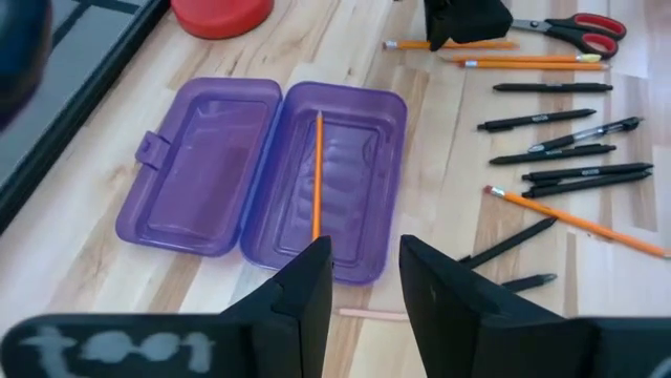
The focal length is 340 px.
Were the black pen at column 501, row 125 moved across to the gripper's other side, would it appear left of the gripper in the image?
yes
If the next step is backing off from the black pen at column 501, row 125, which way, left or right in the camera image, should the gripper head?
left
